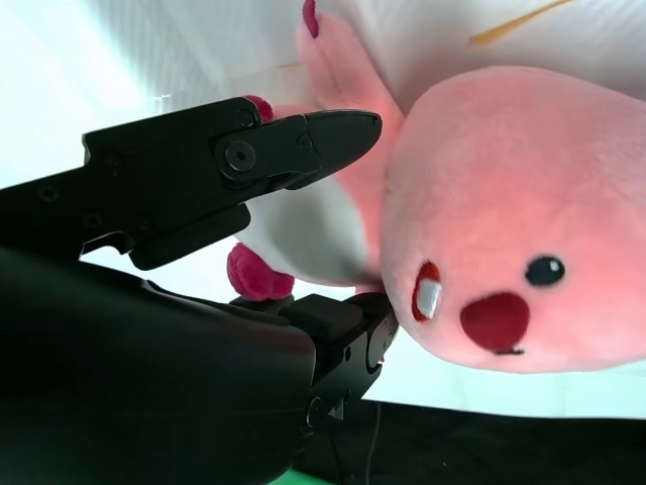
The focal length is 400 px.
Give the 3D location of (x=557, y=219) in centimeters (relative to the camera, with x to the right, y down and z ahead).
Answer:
(6.4, -0.7, 10.9)

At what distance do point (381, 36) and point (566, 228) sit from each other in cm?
10.1

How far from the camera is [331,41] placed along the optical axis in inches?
6.10

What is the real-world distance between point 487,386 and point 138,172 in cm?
36.5

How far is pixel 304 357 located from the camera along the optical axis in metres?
0.083

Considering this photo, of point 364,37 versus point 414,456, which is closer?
point 364,37

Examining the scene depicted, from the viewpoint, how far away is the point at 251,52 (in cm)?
17.2

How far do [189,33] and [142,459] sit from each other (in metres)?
0.171

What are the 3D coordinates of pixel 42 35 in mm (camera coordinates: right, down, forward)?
(-136, -101, 190)

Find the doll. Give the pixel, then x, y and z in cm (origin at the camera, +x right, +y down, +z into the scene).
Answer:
[515,202], at (5.4, -1.2, 11.3)

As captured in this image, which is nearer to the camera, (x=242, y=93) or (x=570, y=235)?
(x=570, y=235)

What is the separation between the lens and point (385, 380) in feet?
1.298

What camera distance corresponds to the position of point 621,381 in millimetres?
302

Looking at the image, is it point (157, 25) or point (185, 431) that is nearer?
point (185, 431)

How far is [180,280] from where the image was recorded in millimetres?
334

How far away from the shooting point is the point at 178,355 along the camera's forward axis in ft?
0.208

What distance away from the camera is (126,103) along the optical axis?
0.209m

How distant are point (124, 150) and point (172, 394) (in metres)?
0.043
